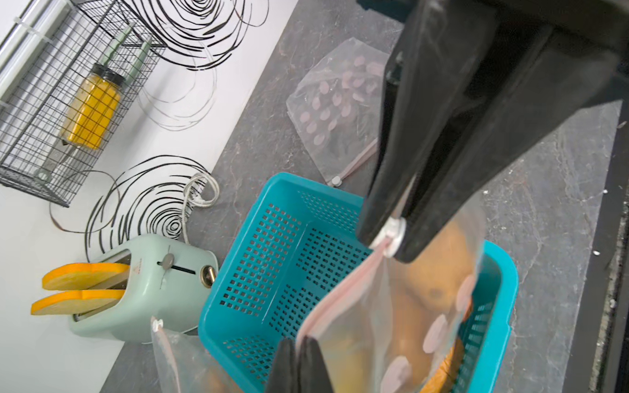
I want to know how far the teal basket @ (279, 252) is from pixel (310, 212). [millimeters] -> 82
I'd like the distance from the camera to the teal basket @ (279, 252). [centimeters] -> 53.2
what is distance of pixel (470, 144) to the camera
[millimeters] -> 98
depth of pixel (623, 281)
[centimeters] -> 34.8
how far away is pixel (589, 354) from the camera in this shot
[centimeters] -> 34.2
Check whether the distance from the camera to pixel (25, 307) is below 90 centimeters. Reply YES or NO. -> YES.
